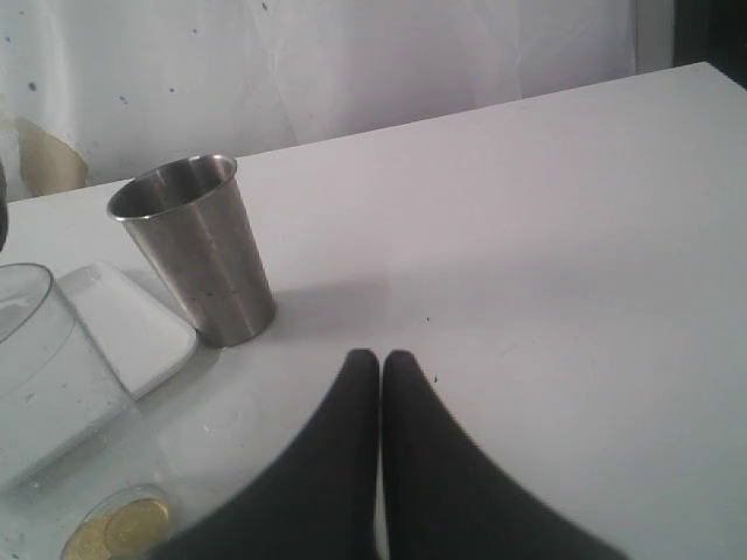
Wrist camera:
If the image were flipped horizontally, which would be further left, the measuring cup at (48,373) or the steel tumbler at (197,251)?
The steel tumbler.
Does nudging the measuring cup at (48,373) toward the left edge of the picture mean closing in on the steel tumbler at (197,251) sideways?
No.
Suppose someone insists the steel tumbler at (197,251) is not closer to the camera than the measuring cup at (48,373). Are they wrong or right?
Right.
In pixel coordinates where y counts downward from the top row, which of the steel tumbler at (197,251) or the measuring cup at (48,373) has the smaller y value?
The steel tumbler.
